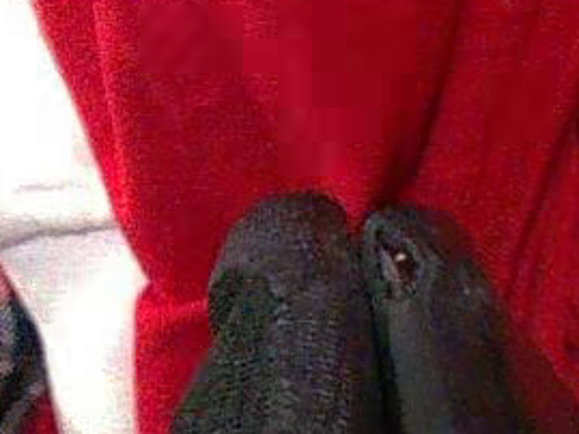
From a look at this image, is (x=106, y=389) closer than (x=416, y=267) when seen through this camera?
No

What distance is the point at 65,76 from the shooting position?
0.373 feet

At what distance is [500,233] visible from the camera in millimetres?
105

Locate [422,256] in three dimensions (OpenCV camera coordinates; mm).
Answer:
(12, 4, 80)

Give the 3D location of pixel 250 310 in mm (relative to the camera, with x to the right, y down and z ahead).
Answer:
(-3, 8, 71)

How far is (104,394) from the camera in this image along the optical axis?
142mm

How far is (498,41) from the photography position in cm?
9.6

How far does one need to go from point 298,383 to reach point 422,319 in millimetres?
13

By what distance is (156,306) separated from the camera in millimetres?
125

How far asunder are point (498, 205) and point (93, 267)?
0.07 meters

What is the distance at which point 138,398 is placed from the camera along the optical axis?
134 mm

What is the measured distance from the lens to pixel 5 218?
14.0 cm

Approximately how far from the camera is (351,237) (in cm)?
9.1

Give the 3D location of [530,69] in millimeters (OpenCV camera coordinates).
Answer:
(27, -16, 96)

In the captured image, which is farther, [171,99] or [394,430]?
[171,99]

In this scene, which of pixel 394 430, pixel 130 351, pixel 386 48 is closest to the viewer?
pixel 394 430

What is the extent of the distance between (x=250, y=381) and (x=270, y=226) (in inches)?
0.90

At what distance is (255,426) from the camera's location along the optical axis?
0.199 feet

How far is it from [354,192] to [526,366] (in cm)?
3.8

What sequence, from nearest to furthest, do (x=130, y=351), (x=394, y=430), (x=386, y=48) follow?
1. (x=394, y=430)
2. (x=386, y=48)
3. (x=130, y=351)

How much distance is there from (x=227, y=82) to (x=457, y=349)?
44mm

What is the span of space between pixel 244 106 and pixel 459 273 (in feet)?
0.11

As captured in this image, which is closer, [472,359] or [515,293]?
[472,359]
